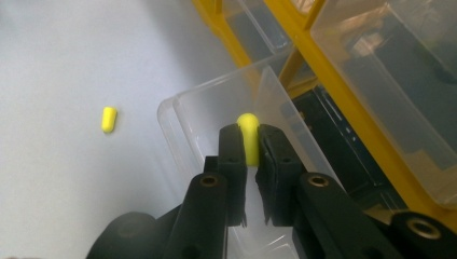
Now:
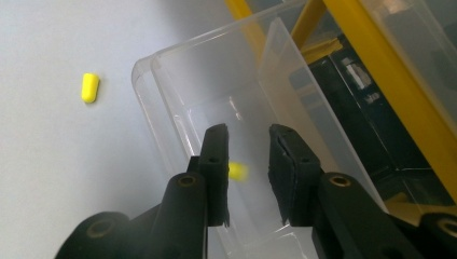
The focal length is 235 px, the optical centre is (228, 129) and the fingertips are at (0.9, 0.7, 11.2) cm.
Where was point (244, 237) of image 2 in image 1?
[246, 248]
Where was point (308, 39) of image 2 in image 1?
[293, 80]
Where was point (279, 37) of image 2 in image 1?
[270, 79]
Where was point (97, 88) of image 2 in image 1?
[115, 119]
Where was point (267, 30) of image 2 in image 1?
[261, 75]
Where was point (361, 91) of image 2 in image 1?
[340, 121]
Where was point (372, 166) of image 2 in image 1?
[354, 183]
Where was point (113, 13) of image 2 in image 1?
[129, 56]
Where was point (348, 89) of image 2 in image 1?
[330, 117]
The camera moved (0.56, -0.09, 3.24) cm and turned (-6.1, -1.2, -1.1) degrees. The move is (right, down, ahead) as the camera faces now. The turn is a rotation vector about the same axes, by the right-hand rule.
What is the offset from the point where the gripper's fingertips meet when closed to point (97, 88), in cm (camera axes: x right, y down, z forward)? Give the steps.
Same point in image 1: (115, 119)
Lens distortion: small
Without the rotation = (115, 119) rotated by (6.1, 1.2, 1.1) degrees = (120, 92)
Shift in x = 120 − 97 = 23 px
Pixels from centre = 120 − 228 = -108 px
Depth = (focal length × move right − pixels from centre × move ahead) ÷ shift = (235 × 0.56 − (-108) × 3.24) ÷ 23 = (131.6 − (-349.92)) ÷ 23 = 481.52 ÷ 23 = 20.9 cm
Right of the camera = (x − centre x) × depth ÷ focal length = (97 − 228) × 20.9 ÷ 235 = -11.7 cm
Down from the camera = (y − centre y) × depth ÷ focal length = (88 − 129) × 20.9 ÷ 235 = -3.6 cm
Offset = (right, down, depth) − fingertips = (-11.7, -3.6, 20.9) − (0.9, 0.7, 11.2) = (-12.6, -4.3, 9.7) cm
If I closed now, would that point be between the fingertips? no
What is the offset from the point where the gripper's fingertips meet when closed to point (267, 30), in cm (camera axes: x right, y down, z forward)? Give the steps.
Same point in image 1: (261, 75)
Lens distortion: small
Without the rotation = (261, 75) rotated by (6.1, 1.2, 1.1) degrees = (268, 48)
Shift in y = 48 − 30 = 18 px
Pixels from centre = 48 − 129 = -81 px
Depth = (focal length × move down − pixels from centre × move ahead) ÷ shift = (235 × (-0.09) − (-81) × 3.24) ÷ 18 = (-21.15 − (-262.44)) ÷ 18 = 241.29 ÷ 18 = 13.4 cm
Right of the camera = (x − centre x) × depth ÷ focal length = (267 − 228) × 13.4 ÷ 235 = 2.2 cm
Down from the camera = (y − centre y) × depth ÷ focal length = (30 − 129) × 13.4 ÷ 235 = -5.6 cm
Offset = (right, down, depth) − fingertips = (2.2, -5.6, 13.4) − (0.9, 0.7, 11.2) = (1.3, -6.3, 2.2) cm
If I closed now, would that point be between the fingertips? no
